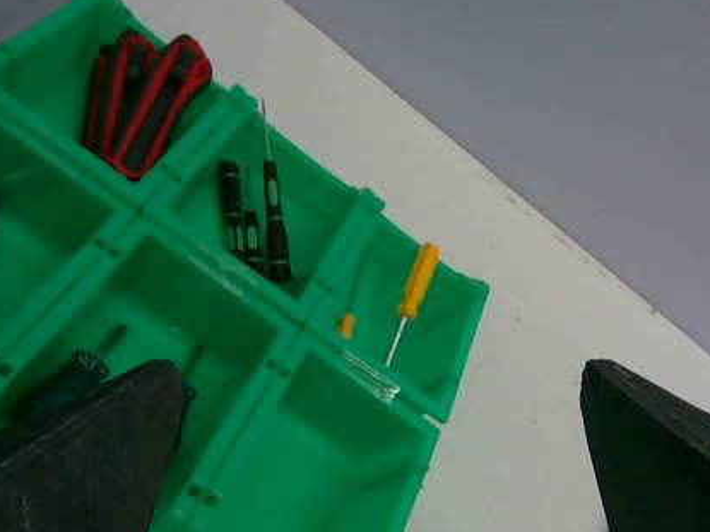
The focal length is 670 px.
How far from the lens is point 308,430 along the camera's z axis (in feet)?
1.573

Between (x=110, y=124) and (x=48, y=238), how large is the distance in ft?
0.283

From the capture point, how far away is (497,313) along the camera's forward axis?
25.16 inches

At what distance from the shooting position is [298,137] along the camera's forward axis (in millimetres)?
614

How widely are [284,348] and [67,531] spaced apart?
0.312 metres

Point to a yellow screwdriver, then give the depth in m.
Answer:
[416, 289], 0.537 m

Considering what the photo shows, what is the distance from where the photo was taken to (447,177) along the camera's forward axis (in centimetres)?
69.6

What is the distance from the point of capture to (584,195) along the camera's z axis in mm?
720

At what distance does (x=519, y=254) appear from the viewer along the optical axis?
699 mm

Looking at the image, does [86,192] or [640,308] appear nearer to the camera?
[86,192]

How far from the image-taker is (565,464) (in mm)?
594

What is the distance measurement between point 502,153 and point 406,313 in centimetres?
27.4

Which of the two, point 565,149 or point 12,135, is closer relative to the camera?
point 12,135

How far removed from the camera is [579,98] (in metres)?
0.645

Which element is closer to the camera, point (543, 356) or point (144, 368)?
point (144, 368)

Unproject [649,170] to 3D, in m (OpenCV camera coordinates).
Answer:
(0.303, -0.099, 0.671)

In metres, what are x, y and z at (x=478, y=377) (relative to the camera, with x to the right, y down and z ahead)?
(0.111, 0.100, 0.590)

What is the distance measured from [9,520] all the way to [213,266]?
0.328 meters
